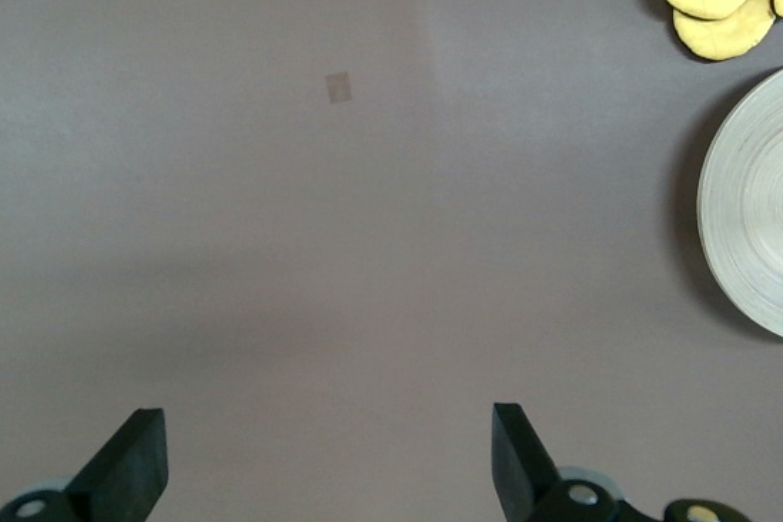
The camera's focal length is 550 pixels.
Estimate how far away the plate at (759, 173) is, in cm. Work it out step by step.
Physical size ≈ 24.0 cm
Edges: (758, 86), (758, 323)
Size in the image = 323 - 86 = 237 px
Depth = focal length * physical size / size in the image = 550 * 24.0 / 237 = 55.7 cm
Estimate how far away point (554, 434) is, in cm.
61.2
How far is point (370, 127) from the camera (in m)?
0.584
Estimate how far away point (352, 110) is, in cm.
58.3
